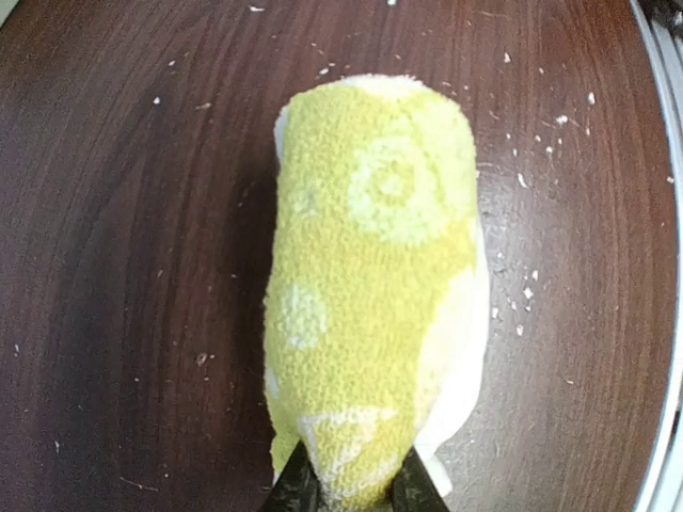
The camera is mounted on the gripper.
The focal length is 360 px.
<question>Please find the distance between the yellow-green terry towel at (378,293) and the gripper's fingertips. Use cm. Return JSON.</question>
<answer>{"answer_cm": 5}</answer>
